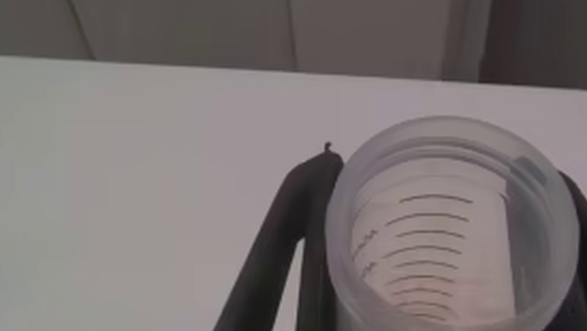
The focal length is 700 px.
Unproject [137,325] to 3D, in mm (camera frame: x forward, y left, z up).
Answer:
(274, 60, -63)

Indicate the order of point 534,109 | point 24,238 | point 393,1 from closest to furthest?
point 24,238 → point 534,109 → point 393,1

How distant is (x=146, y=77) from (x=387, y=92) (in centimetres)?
12.1

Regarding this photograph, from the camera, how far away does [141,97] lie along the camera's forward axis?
0.35 meters

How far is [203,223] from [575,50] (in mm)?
920

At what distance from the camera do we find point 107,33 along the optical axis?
4.428 ft

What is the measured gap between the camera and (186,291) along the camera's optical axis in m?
0.28

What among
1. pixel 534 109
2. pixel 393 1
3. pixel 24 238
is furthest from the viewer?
pixel 393 1

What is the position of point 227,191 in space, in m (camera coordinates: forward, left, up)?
(0.311, 0.028, -0.012)

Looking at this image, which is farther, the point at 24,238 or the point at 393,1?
the point at 393,1

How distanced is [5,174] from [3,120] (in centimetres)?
3.4

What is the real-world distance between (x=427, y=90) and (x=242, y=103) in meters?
0.09

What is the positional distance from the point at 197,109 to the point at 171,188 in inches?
1.89

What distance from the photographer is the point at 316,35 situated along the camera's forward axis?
46.71 inches

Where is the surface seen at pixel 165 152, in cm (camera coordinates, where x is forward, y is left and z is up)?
(32.8, 5.8, 0.5)

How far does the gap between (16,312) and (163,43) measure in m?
1.10

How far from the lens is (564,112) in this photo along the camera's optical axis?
1.067 feet

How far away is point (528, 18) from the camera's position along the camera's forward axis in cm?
109.0

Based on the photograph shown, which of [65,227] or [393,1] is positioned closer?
[65,227]

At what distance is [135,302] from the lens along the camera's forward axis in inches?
11.02

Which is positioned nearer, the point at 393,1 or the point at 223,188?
the point at 223,188

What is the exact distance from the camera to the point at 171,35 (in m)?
1.32

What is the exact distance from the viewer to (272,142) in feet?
1.07
